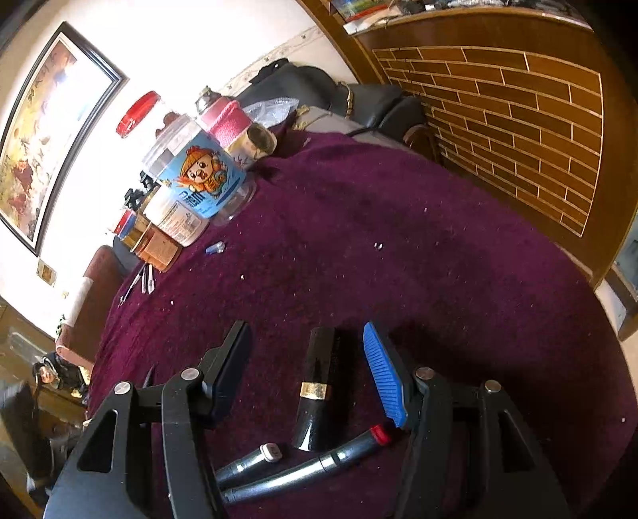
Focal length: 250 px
When you look at this picture and think about how far things are from the camera, which would you say is nearer, the spot at pixel (191, 218) or the spot at pixel (349, 420)?
The spot at pixel (349, 420)
Which is the far one, the spot at pixel (495, 255) or the spot at pixel (178, 271)?
The spot at pixel (178, 271)
Please tell me the depth of the spot at pixel (379, 381) as seen from the camera. Use cm.
8.9 centimetres
the spot at pixel (232, 254) vs the spot at pixel (372, 425), which is further away
The spot at pixel (232, 254)
